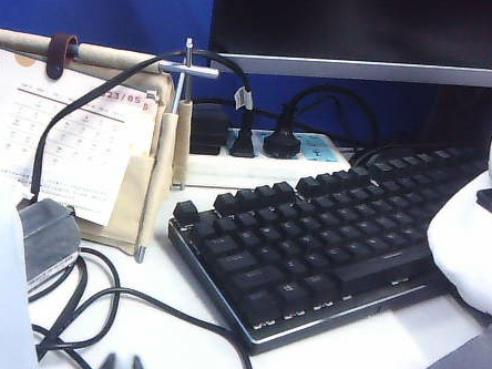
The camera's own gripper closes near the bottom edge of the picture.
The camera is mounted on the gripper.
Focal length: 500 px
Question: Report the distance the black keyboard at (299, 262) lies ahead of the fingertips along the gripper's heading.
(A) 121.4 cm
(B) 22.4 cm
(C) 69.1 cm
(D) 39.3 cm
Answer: (B) 22.4 cm

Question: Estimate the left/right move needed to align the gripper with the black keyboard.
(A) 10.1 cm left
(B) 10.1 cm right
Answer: (B) 10.1 cm right

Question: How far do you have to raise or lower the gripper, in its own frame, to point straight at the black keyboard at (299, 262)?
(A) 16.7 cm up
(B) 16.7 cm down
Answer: (B) 16.7 cm down

